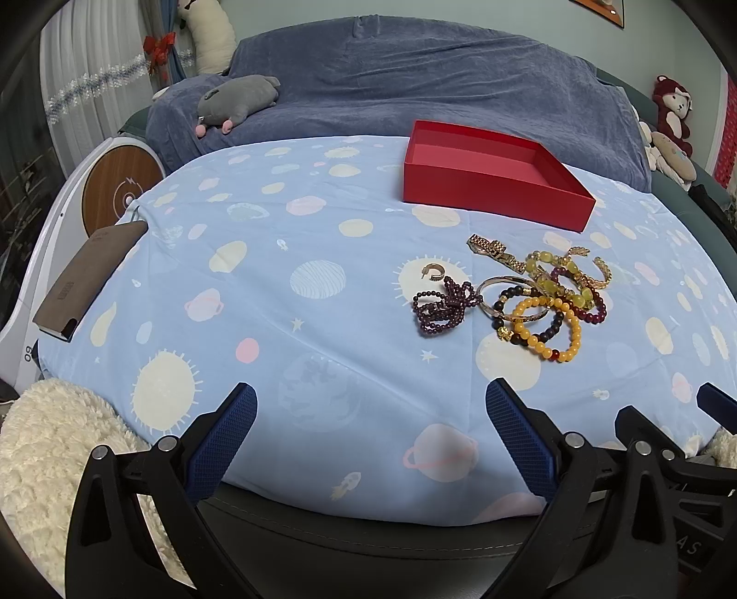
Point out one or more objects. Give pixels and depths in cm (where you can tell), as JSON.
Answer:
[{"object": "wooden disc", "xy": [119, 184]}, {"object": "purple bead strand", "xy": [439, 307]}, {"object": "blue planet-print cloth", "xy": [276, 285], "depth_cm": 22.8}, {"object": "empty red box", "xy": [492, 184], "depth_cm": 27.3}, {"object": "small gold earring", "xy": [433, 271], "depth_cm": 23.6}, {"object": "gold watch band", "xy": [491, 247]}]

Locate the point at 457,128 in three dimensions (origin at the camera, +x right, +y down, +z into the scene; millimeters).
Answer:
(158, -309, 426)

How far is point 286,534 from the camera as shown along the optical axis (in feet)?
0.36

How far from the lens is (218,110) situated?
0.83 metres

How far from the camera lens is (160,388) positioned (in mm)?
160

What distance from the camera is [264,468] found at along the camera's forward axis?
13.2 centimetres

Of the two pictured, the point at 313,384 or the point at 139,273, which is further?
the point at 139,273

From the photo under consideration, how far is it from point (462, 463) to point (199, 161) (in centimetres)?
70.6

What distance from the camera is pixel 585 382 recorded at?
6.15 inches

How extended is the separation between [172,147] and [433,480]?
134.8 cm

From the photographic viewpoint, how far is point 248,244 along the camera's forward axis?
10.58 inches

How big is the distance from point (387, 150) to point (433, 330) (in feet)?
1.26

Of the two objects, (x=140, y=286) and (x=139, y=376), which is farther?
(x=140, y=286)

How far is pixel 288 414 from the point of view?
6.14 inches

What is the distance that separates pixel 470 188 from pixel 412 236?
9.6 cm

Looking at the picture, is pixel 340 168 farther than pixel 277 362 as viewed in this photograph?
Yes

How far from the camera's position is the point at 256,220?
0.30 m

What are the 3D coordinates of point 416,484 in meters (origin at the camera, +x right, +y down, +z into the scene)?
(0.025, 0.097, 0.125)
